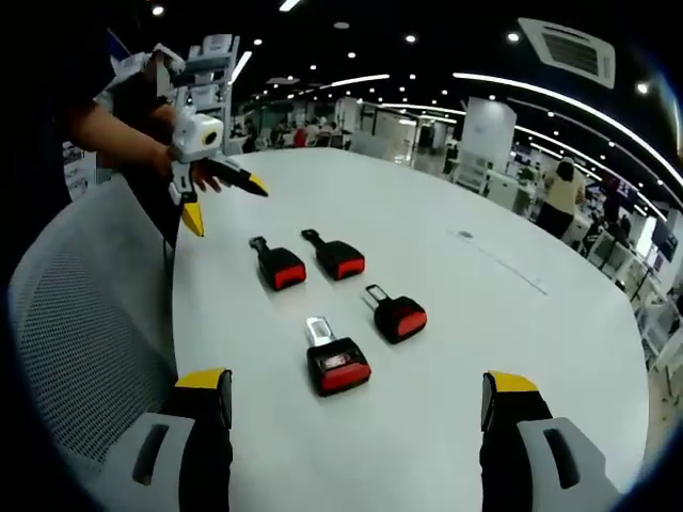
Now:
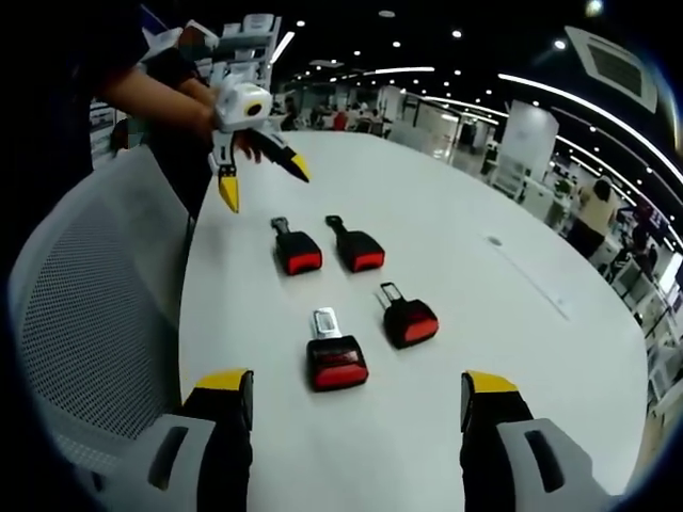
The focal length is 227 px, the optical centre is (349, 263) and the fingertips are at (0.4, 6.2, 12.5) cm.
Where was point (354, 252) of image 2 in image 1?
[335, 260]
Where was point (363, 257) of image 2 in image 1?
[345, 264]
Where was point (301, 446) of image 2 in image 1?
[313, 450]
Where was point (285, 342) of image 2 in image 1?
[283, 354]
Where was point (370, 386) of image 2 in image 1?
[373, 382]
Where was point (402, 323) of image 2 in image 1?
[393, 320]
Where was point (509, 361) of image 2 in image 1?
[500, 340]
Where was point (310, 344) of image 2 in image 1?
[309, 351]
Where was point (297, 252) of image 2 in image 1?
[281, 267]
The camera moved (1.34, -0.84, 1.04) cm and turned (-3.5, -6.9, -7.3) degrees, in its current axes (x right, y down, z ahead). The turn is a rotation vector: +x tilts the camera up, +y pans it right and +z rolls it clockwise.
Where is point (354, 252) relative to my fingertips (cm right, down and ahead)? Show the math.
In image 1: (335, 260)
Lens distortion: small
With the camera's turn undone = (335, 260) rotated by (3.5, 6.9, 7.3) degrees = (364, 246)
Parallax in x = 364 - 354 = 10 px
Pixels from centre = 364 - 349 = 15 px
Depth = (focal length · move right - pixels from centre · move ahead) / parallax = (227 · 1.34 - 15 · 1.04) / 10 = (304.18 - 15.6) / 10 = 288.58 / 10 = 28.9 cm
Right of the camera = (x - centre x) · depth / focal length = (354 - 349) · 28.9 / 227 = 0.6 cm
Down from the camera = (y - centre y) · depth / focal length = (252 - 263) · 28.9 / 227 = -1.4 cm
From the fingertips = (right, down, depth) - fingertips = (0.6, -1.4, 28.9) - (0.4, 6.2, 12.5) = (0.2, -7.6, 16.4) cm
Would closing now pinch that exact spot? no
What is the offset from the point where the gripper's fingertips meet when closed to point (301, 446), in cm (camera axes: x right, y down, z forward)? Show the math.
In image 1: (313, 450)
Lens distortion: noticeable, but triangulation still works here
With the camera's turn undone = (313, 450) rotated by (3.5, 6.9, 7.3) degrees = (320, 421)
Parallax in y = 421 - 446 = -25 px
Pixels from centre = 421 - 263 = 158 px
Depth = (focal length · move down - pixels from centre · move ahead) / parallax = (227 · (-0.84) - 158 · 1.04) / (-25) = (-190.68 - 164.32) / (-25) = -355 / (-25) = 14.2 cm
Right of the camera ≈ -4.0 cm
Down from the camera ≈ 15.5 cm
From the fingertips = (right, down, depth) - fingertips = (-4.0, 15.5, 14.2) - (0.4, 6.2, 12.5) = (-4.4, 9.3, 1.7) cm
Would closing now pinch that exact spot? no
